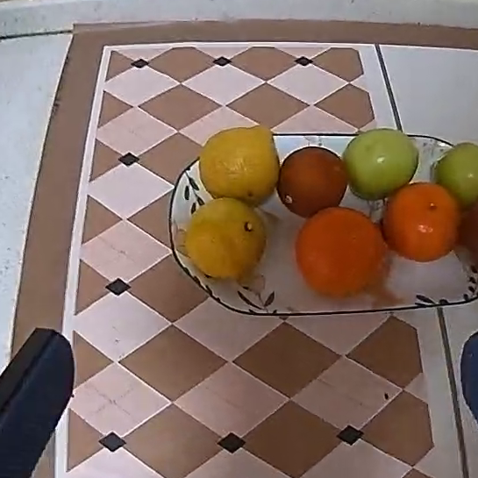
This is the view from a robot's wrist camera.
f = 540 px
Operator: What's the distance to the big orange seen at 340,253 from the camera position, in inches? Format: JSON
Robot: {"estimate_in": 14.7}
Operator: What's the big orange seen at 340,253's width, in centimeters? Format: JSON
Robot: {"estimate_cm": 6.5}
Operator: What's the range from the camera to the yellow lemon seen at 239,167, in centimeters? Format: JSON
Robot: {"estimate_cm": 39.8}
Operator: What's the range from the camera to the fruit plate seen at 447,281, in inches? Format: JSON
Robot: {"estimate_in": 16.1}
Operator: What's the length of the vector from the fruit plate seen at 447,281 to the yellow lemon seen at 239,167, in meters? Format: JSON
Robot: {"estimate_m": 0.189}
